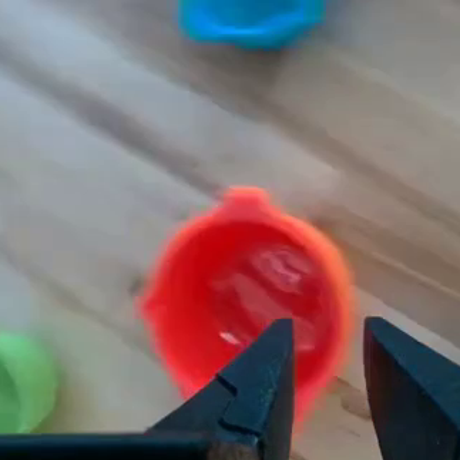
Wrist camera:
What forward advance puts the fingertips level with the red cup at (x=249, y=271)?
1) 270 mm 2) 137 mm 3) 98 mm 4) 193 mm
3
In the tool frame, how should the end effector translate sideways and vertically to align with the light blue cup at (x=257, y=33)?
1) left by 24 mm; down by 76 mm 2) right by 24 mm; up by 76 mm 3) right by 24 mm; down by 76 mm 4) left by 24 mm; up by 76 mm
4
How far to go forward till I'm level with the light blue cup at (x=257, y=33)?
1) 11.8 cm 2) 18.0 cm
1
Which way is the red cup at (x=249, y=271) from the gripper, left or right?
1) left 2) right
1
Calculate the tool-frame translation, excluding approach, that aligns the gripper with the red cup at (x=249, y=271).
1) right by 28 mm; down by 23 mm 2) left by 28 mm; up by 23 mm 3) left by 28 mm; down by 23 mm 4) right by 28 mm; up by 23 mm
3
